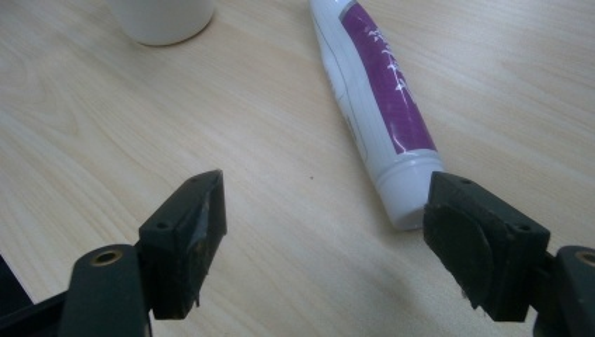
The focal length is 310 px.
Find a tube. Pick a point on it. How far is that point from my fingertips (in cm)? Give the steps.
Where the fingertips would meet: at (321, 186), depth ≈ 11.2 cm
Tube: at (372, 94), depth ≈ 13.8 cm
Ahead = object depth − fingertip depth = 13.8 − 11.2 = 2.6 cm
Right of the fingertips ≈ 2.5 cm
Down from the fingertips ≈ -4.0 cm
Straight-line distance = √(ahead² + right² + down²) = √(2.6² + 2.5² + (-4.0)²) = 5.4 cm
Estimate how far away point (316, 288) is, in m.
0.124
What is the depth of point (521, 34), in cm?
19.4
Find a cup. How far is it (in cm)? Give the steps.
Pixel: (160, 23)
Edge pixels: (119, 22), (206, 22)
Apparent size = 206 − 119 = 87 px
Real size ≈ 5.9 cm
Distance = focal length × real size / apparent size = 310 × 5.9 / 87 = 21.0 cm
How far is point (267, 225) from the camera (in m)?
0.141
